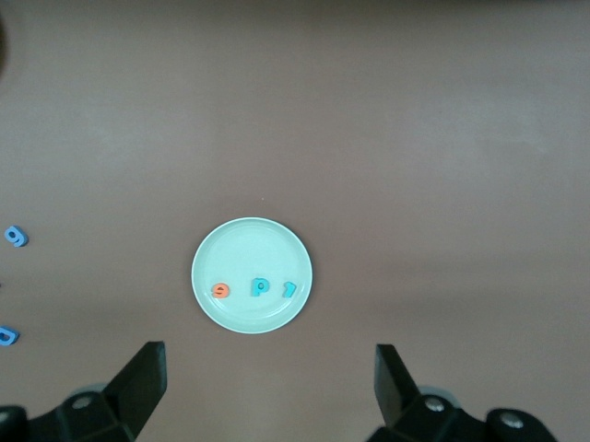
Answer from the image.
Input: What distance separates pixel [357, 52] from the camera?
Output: The depth is 22.8 inches.
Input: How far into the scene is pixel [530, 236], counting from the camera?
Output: That's 24.8 inches.
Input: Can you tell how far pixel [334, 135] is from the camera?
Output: 23.4 inches, roughly.
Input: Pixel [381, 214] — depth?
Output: It's roughly 24.1 inches from the lens.
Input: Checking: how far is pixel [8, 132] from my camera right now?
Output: Maybe 22.5 inches.
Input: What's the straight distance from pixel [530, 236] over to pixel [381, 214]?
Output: The distance is about 10.8 inches.
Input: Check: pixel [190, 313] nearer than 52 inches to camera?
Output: Yes.
